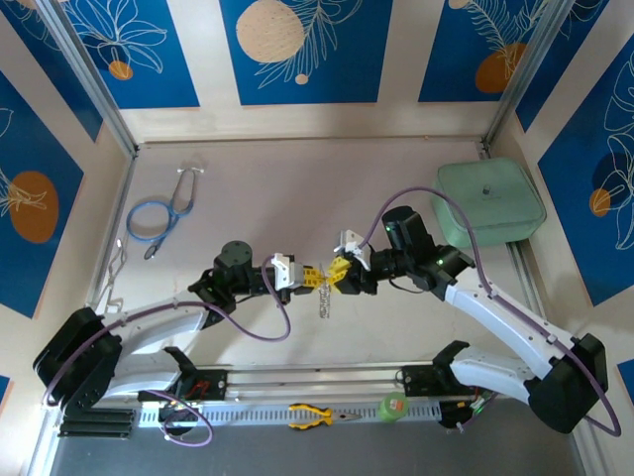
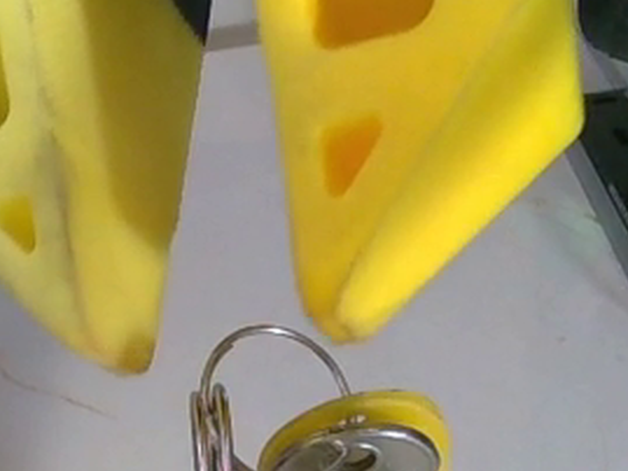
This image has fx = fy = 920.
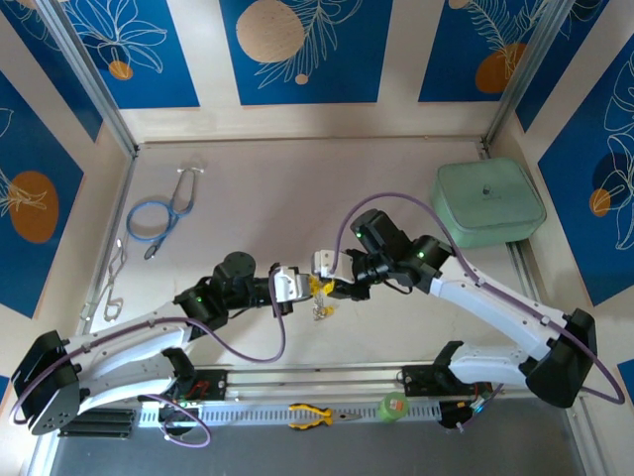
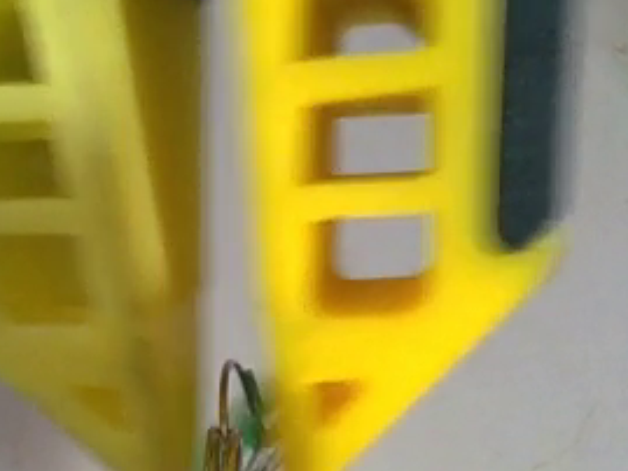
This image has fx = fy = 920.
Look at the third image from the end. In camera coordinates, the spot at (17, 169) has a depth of 0.082 m.
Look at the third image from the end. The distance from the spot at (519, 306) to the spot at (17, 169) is 0.329 m.
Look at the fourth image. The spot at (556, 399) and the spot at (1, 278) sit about 0.257 m from each other.
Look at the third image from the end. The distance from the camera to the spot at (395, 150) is 0.075 m.
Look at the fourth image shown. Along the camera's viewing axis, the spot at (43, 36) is 0.074 m out.
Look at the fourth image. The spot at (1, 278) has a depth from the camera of 0.085 m.
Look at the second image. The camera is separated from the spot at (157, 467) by 0.345 m.
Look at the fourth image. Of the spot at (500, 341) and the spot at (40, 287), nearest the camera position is the spot at (40, 287).
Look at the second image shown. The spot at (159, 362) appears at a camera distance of 0.389 m.
